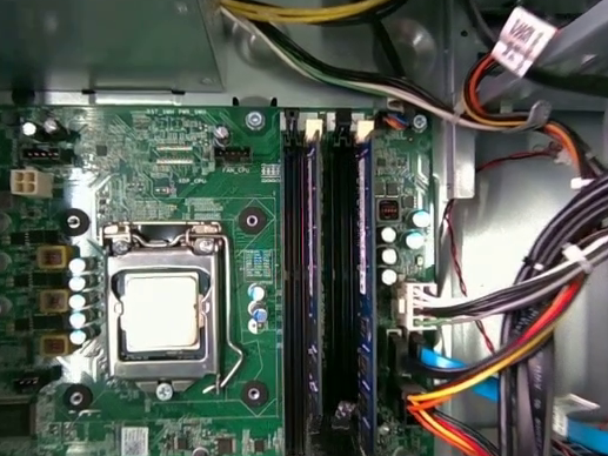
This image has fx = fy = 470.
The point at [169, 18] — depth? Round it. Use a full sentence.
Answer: From the viewpoint of this photo, the point at [169, 18] is 14 cm away.
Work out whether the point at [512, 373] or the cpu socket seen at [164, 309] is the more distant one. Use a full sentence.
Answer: Depth comparison of the point at [512, 373] and the cpu socket seen at [164, 309]: the farther is the cpu socket seen at [164, 309].
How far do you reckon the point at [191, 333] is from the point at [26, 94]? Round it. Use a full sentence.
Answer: A string stretched from the point at [191, 333] to the point at [26, 94] would measure 13 cm.
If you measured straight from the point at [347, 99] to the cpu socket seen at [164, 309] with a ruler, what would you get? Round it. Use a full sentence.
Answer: Measured in 3D, the distance from the point at [347, 99] to the cpu socket seen at [164, 309] is 12 cm.
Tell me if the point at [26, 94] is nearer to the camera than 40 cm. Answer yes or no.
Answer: Yes
